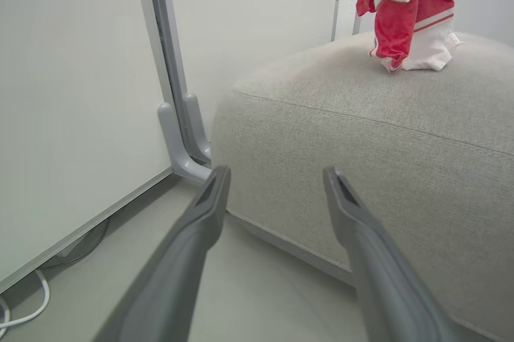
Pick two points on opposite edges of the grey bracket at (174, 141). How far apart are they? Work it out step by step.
Real span ≈ 18.8 cm
Edge pixels: (157, 112), (198, 180)
Span in the image = √((198 − 157)² + (180 − 112)²) = 79 px
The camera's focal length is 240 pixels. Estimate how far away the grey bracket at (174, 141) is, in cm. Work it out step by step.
Distance from the camera = focal length × real span / span in the image = 240 × 18.8 / 79 = 57.1 cm
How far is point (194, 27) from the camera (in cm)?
57.2
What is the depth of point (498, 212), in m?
0.22
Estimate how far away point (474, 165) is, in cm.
22.5
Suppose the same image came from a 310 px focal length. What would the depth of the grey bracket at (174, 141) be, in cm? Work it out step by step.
Distance from the camera = focal length × real span / span in the image = 310 × 18.8 / 79 = 73.8 cm
